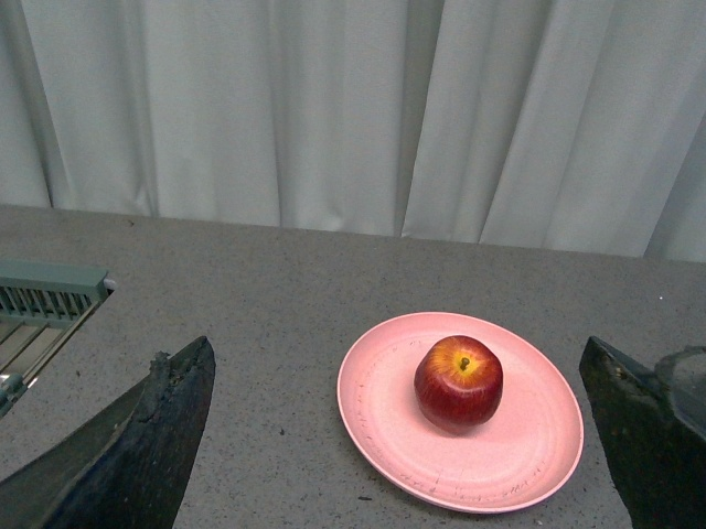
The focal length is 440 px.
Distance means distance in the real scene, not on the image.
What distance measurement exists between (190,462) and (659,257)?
0.836 m

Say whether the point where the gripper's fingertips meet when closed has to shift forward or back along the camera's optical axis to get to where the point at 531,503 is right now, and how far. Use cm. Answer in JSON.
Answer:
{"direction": "forward", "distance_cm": 23.0}

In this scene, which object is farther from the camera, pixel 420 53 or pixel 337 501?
pixel 420 53

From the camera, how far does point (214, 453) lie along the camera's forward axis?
15.16 inches

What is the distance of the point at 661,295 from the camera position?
62.7 centimetres

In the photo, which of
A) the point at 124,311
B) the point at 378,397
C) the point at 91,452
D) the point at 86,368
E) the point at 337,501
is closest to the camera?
the point at 91,452

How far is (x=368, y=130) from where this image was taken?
0.633 m

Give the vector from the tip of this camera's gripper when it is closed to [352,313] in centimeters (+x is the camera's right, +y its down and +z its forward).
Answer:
(-1.0, 3.5, 45.3)

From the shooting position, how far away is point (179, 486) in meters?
0.084

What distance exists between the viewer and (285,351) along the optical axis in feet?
1.624

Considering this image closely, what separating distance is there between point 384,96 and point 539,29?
0.686 feet

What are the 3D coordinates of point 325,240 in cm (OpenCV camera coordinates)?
(-4.2, -4.9, 70.2)

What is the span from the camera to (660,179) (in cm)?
63.7

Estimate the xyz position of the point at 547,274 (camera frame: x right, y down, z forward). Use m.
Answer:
(0.292, 0.005, 0.655)

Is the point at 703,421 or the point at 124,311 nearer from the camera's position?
the point at 703,421

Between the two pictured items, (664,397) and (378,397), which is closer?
(664,397)

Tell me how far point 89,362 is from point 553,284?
60.2 centimetres

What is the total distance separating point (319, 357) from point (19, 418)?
29.1 cm

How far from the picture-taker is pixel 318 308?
562 millimetres

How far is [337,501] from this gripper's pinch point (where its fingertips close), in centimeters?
30.5

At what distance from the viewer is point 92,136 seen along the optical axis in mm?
679

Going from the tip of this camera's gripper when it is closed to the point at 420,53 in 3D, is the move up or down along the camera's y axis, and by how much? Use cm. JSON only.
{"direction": "up", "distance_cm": 31.0}

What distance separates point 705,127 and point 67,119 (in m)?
0.926

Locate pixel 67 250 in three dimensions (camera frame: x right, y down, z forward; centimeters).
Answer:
(-42.6, -3.1, 65.4)

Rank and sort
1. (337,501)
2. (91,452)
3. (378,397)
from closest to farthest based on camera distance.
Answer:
(91,452)
(337,501)
(378,397)

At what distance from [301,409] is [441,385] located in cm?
14.2

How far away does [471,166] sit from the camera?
65.2 cm
